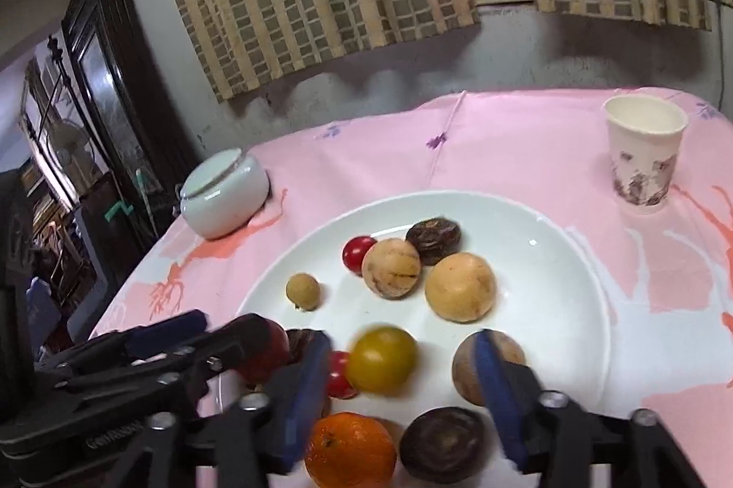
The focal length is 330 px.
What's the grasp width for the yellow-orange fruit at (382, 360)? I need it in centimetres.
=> 3.7 centimetres
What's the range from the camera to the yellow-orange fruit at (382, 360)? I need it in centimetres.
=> 16.2 centimetres
